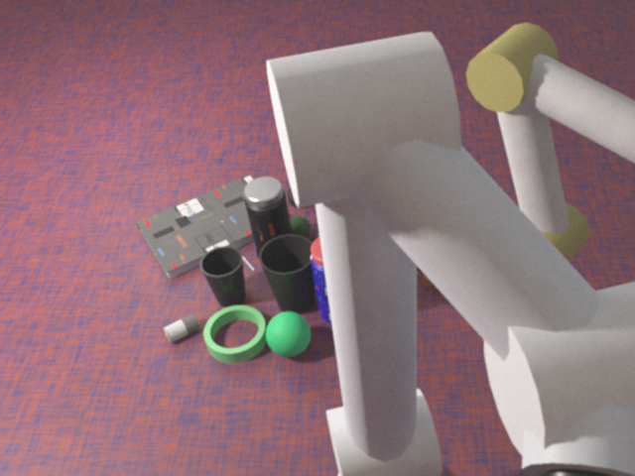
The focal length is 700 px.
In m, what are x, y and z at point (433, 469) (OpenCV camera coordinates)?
(0.124, 0.249, 0.753)

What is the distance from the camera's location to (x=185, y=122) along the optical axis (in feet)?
5.143

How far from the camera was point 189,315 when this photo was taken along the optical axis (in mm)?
1120

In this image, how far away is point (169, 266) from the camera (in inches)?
47.77

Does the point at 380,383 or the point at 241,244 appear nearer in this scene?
the point at 380,383

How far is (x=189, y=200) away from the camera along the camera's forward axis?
52.61 inches

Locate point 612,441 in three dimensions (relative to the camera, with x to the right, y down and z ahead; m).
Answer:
(0.171, 0.118, 0.399)

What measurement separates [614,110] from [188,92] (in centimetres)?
113.6

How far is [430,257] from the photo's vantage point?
44.4cm

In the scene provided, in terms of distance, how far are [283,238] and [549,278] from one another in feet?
2.322

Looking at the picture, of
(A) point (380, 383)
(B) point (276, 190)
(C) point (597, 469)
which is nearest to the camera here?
(C) point (597, 469)

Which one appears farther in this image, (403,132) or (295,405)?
(295,405)

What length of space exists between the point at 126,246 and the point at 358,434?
71.5 cm

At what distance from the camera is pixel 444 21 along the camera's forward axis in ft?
5.876

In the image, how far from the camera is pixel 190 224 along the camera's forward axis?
4.219ft

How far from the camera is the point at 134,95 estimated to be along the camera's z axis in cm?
167.2

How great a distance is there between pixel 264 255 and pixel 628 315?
0.723 meters
